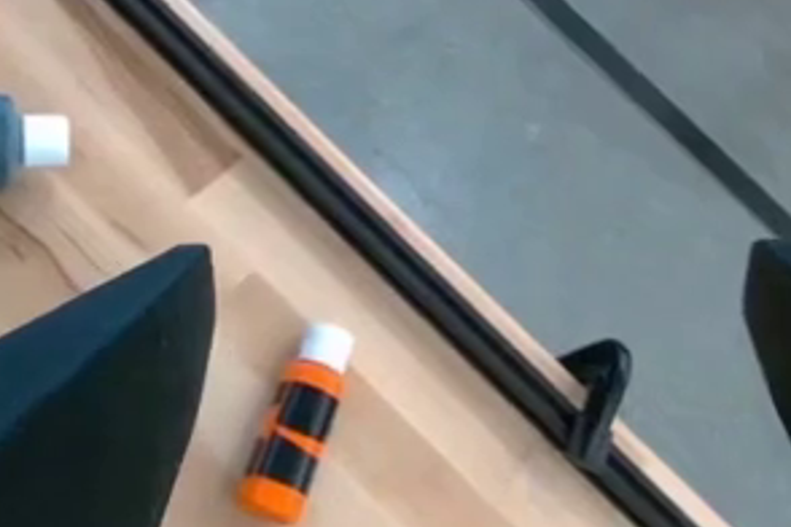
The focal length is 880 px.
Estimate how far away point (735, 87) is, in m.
2.015
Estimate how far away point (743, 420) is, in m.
1.610
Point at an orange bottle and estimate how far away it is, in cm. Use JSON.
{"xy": [291, 428], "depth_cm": 44.1}
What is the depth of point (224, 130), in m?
0.536
